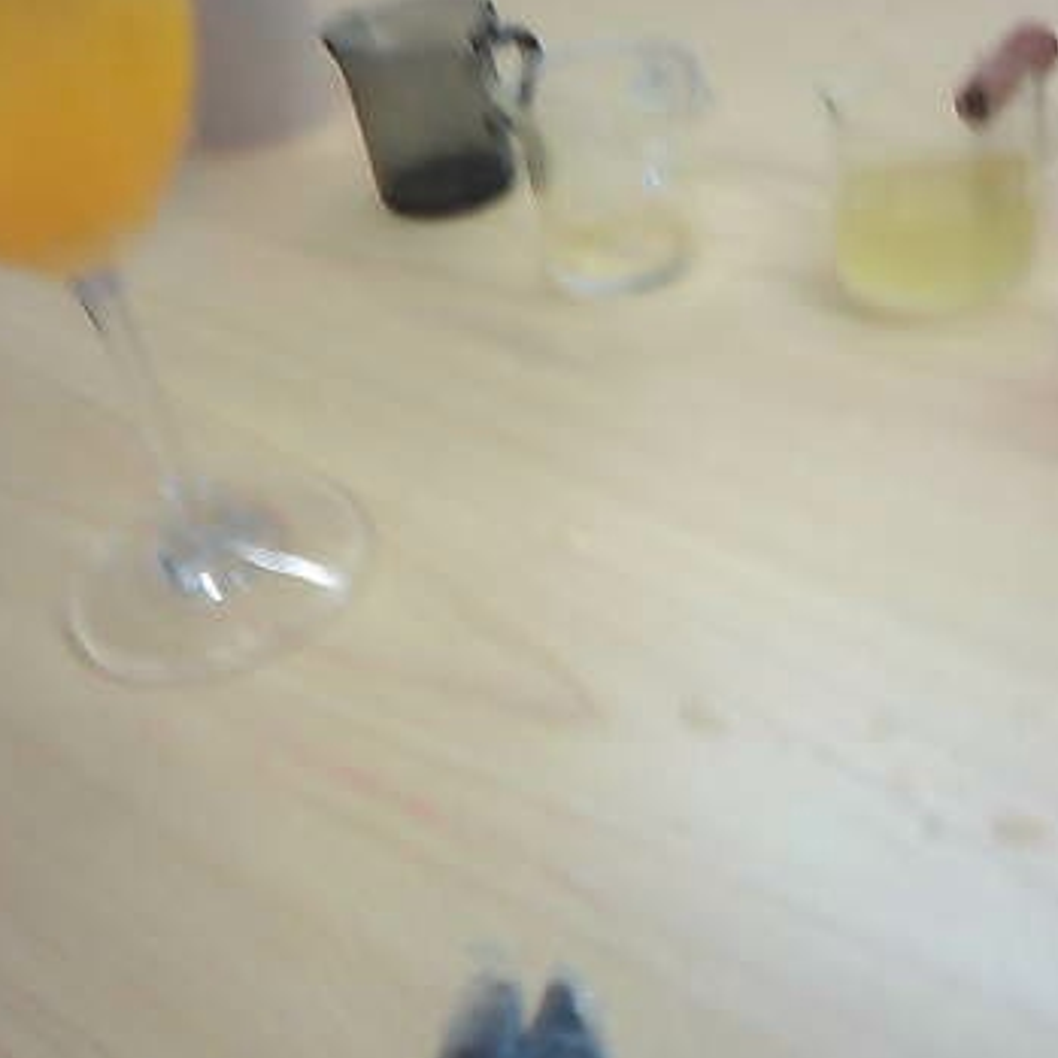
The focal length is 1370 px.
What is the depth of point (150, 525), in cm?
36.0
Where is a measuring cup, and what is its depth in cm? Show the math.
Pixel: (619, 104)
Endpoints: (532, 168), (680, 168)
Size in the image = 680 - 532 = 148 px
Real size ≈ 4.7 cm
Distance = focal length × real size / size in the image = 1370 × 4.7 / 148 = 43.5 cm
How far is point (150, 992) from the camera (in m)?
0.252
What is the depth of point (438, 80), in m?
0.451
